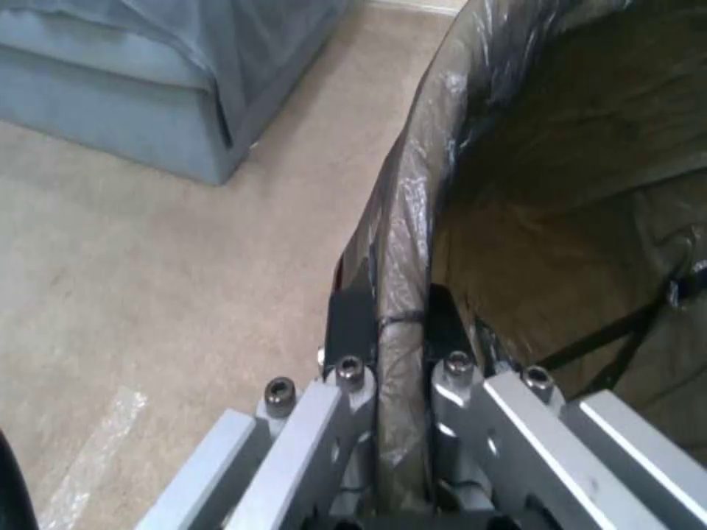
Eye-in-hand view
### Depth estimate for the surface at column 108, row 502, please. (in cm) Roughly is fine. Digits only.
46

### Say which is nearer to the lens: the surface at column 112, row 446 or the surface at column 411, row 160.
surface at column 411, row 160

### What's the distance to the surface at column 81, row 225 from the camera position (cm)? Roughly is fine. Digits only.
69

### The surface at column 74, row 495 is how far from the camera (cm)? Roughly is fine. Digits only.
47

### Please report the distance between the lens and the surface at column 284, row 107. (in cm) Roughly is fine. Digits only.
91

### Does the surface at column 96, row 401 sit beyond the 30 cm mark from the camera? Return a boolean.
True

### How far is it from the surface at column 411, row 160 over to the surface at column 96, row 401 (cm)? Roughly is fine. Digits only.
60

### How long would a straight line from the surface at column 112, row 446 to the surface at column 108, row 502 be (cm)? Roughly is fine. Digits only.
6

